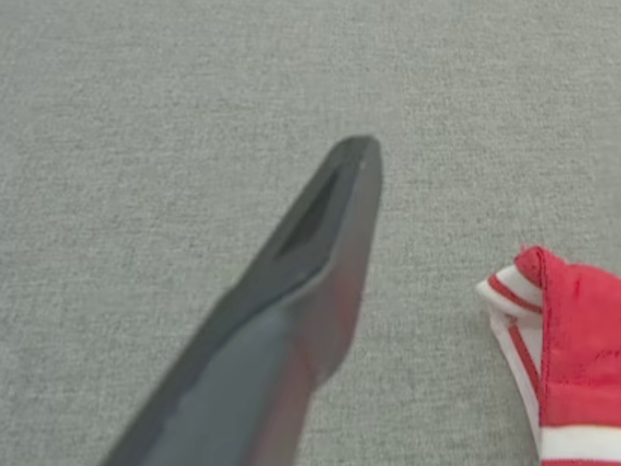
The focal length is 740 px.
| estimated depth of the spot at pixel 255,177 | 29 cm |
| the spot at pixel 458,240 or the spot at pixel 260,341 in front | the spot at pixel 260,341 |
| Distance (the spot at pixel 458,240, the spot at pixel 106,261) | 12 cm |
